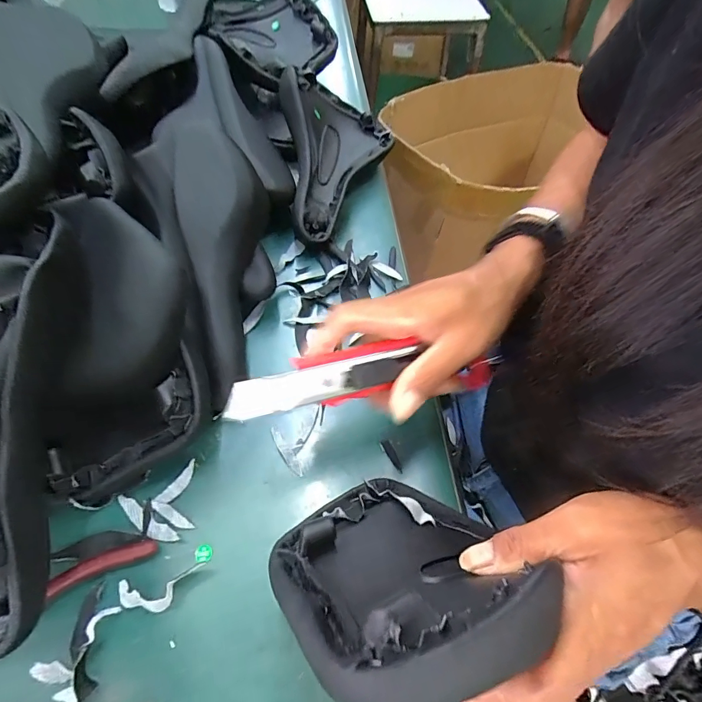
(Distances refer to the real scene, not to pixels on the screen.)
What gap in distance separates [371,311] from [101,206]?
0.609 feet

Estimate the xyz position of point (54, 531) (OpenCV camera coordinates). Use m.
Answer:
(-0.181, 0.110, 0.249)

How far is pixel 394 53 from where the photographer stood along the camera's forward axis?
2.168m

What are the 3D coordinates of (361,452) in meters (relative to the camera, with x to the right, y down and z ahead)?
(0.008, 0.073, 0.292)

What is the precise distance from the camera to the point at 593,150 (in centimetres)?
30.8

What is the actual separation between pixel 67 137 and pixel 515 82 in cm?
135.0

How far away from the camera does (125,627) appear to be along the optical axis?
0.748 ft

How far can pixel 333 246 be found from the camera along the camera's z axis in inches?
15.50

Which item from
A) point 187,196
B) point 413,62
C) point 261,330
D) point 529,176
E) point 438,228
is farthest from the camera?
point 413,62

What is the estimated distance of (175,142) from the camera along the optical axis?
31.6cm

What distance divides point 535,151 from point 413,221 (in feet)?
2.619

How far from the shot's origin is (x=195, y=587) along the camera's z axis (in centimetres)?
24.0

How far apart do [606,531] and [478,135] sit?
55.50 inches

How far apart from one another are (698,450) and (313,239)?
32.1cm

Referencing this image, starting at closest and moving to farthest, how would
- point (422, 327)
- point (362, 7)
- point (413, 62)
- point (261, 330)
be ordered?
point (422, 327) < point (261, 330) < point (362, 7) < point (413, 62)

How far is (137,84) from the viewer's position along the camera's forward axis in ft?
1.148

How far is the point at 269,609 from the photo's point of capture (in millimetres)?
237

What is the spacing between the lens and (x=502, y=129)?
1.336 meters

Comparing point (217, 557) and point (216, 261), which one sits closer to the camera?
point (217, 557)

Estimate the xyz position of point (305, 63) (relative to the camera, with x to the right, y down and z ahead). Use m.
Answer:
(-0.055, -0.350, 0.498)

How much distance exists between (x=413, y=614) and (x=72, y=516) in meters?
0.224

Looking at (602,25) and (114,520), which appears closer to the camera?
(114,520)
